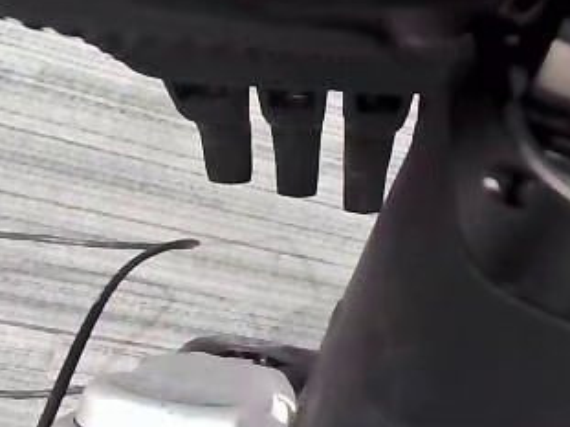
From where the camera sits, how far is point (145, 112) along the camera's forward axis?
2.159 feet

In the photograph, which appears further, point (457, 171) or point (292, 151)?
point (292, 151)

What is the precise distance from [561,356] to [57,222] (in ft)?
2.085

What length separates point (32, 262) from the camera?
2.078 ft

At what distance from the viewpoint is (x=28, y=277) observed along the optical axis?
631mm

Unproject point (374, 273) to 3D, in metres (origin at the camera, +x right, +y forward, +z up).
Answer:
(0.014, 0.085, -0.010)

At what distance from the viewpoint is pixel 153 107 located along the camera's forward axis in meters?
0.659

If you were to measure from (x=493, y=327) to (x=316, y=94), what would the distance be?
75 millimetres

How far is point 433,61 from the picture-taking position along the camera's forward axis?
0.201 feet

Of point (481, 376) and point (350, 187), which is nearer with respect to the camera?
point (481, 376)

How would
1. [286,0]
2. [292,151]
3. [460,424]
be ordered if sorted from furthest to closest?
[292,151] → [460,424] → [286,0]

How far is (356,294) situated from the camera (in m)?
0.094

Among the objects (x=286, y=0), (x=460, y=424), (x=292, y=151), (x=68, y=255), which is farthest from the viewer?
(x=68, y=255)

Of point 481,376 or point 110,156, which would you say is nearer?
point 481,376

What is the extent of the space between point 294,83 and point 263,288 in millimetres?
582

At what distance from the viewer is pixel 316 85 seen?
2.79 inches

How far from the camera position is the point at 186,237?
645 millimetres

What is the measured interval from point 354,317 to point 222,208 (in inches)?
22.20

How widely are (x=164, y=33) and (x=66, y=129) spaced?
633mm

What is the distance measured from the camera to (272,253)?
649mm

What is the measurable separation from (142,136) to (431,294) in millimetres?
618

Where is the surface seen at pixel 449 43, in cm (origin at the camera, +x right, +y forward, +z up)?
(1.8, 5.8, 1.9)

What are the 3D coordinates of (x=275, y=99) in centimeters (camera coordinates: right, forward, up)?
(-0.1, 12.7, 2.6)
